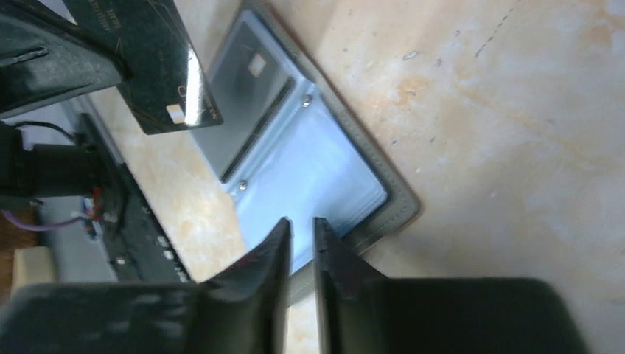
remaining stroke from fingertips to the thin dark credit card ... 7.4 centimeters
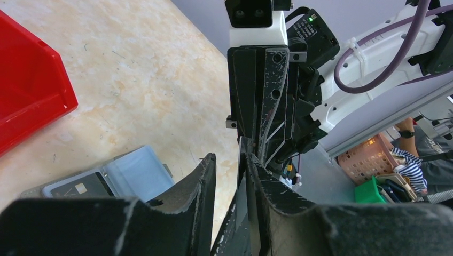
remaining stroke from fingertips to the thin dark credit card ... 3.2 centimeters
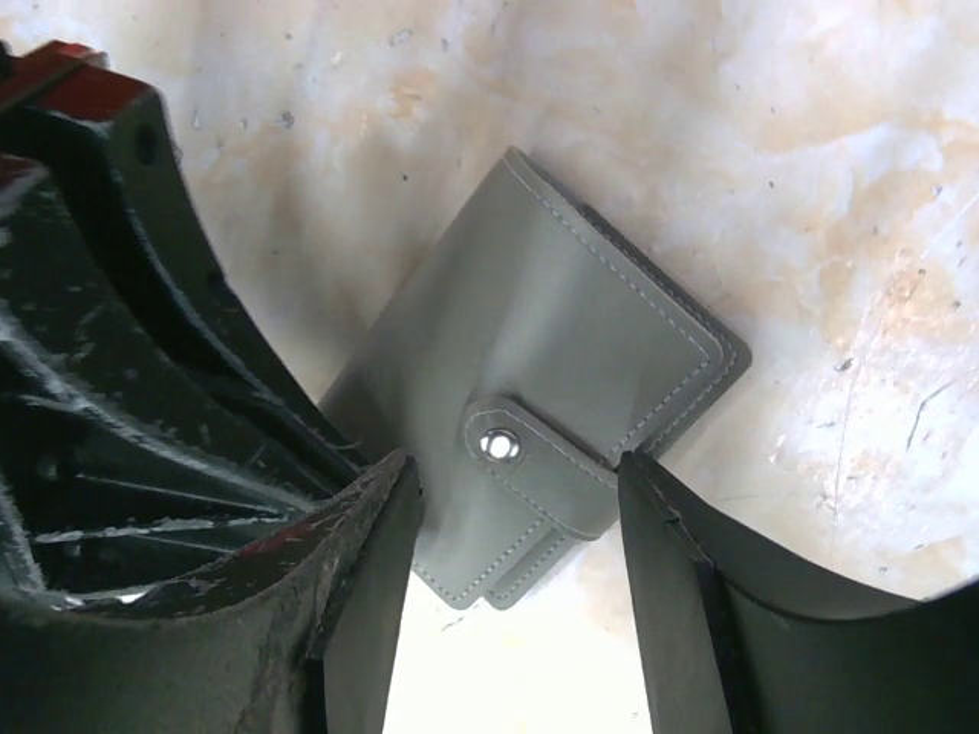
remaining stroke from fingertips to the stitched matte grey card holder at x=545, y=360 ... 2.4 centimeters
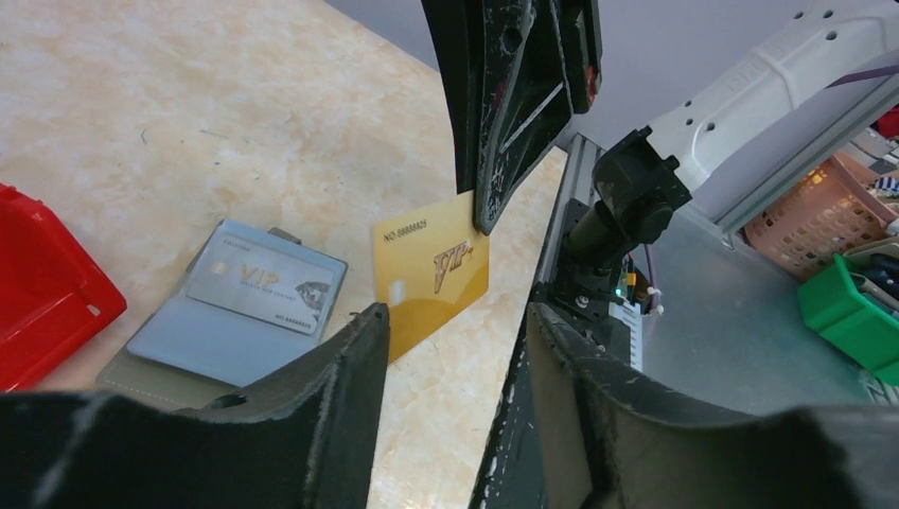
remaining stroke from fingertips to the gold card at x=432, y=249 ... 3.3 centimeters
